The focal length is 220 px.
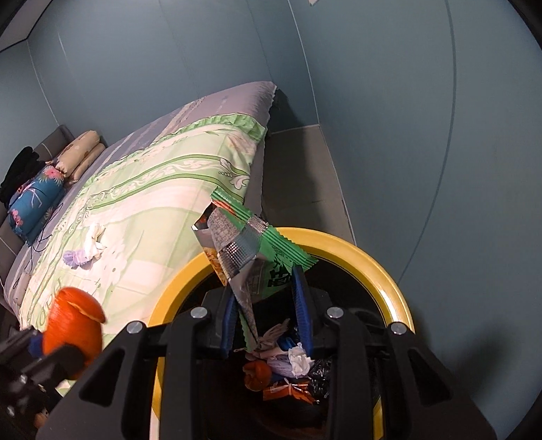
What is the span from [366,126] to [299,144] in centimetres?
108.3

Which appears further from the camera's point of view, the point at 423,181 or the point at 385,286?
the point at 423,181

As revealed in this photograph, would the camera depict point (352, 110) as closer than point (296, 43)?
Yes

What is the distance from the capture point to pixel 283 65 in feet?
4.081

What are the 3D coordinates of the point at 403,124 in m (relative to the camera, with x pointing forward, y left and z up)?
(0.235, -0.184, 0.131)

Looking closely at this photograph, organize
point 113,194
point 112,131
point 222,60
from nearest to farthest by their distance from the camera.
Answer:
point 113,194 → point 222,60 → point 112,131

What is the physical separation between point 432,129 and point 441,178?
0.054 metres

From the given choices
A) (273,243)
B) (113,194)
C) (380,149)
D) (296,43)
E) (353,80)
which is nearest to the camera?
(273,243)

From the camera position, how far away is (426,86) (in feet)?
0.481

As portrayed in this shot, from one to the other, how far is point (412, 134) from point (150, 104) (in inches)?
76.38

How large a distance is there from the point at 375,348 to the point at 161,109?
6.546 feet

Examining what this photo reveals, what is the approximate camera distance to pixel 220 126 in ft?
2.102

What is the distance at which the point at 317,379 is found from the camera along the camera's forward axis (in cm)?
27.5

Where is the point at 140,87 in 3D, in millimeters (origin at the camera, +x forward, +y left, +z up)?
(1314, 1105, 1117)

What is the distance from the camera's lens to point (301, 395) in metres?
0.271

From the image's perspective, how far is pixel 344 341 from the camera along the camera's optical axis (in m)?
0.063

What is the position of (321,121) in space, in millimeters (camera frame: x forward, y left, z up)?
(1346, -351, 678)

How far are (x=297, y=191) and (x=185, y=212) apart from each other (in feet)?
2.655

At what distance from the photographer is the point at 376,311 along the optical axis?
17.7 centimetres

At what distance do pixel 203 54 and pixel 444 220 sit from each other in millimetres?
1704

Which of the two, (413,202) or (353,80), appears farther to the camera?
(353,80)

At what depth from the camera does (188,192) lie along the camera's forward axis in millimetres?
415

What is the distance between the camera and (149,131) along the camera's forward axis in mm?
1248
